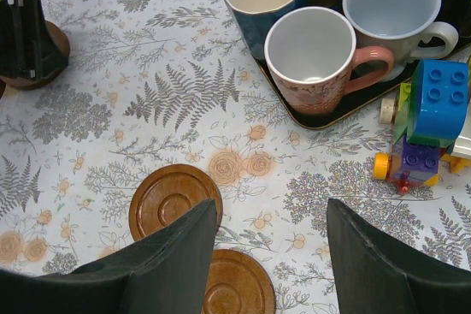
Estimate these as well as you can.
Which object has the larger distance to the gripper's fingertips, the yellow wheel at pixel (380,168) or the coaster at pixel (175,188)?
the coaster
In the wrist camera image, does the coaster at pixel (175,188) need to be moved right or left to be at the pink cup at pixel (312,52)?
right
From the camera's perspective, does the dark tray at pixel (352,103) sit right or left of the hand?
right
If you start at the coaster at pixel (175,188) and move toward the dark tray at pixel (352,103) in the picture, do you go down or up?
up
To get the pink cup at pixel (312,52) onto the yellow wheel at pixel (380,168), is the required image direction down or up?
down
